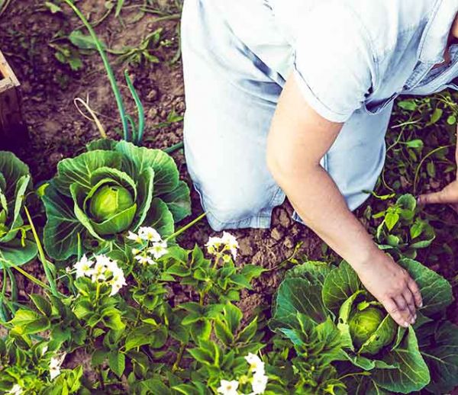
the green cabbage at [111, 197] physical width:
0.37 m
